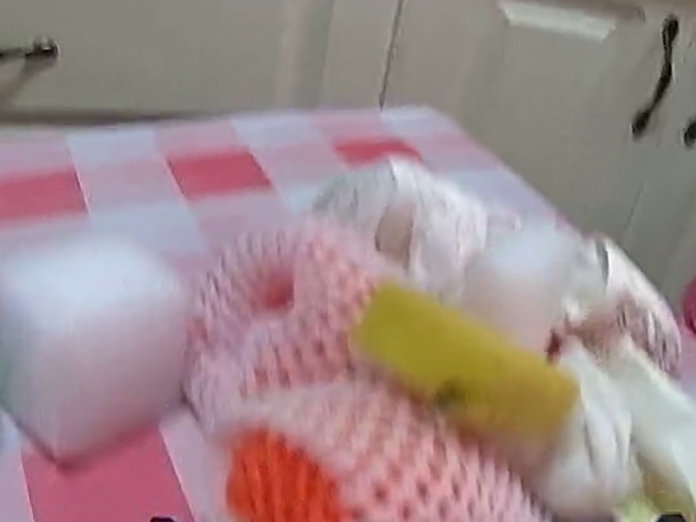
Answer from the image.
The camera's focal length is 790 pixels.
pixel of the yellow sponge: x=460, y=362
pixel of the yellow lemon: not found
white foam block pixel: x=85, y=337
